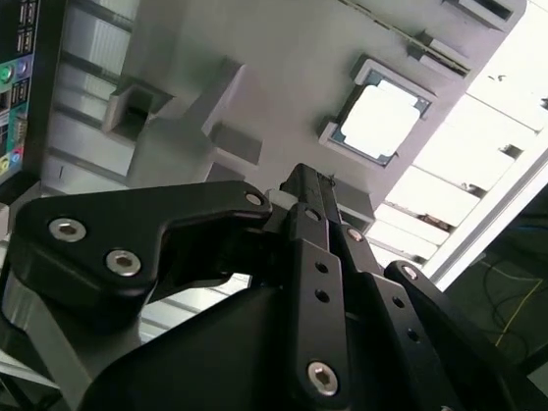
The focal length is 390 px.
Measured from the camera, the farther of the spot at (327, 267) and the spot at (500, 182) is the spot at (500, 182).
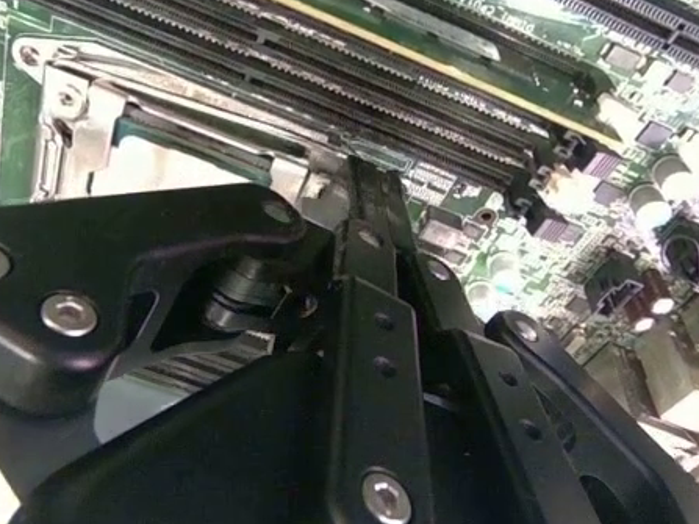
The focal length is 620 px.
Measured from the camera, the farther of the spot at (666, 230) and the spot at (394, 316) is the spot at (666, 230).
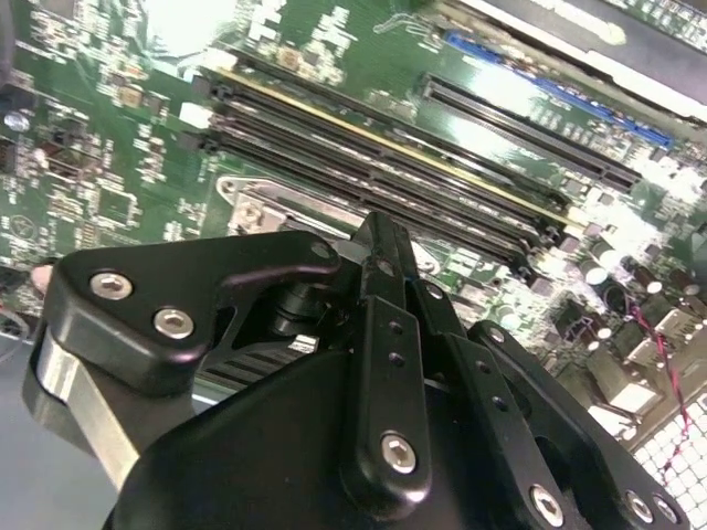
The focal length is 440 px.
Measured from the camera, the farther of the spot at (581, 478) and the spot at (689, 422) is the spot at (689, 422).
